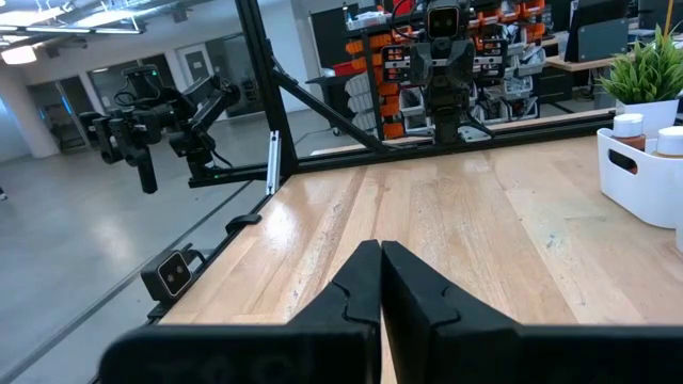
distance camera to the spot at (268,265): 0.44 m.
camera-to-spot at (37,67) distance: 4.24 m.
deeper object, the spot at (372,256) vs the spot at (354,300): The spot at (372,256).
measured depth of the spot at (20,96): 4.26 m.
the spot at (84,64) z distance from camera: 4.31 m.
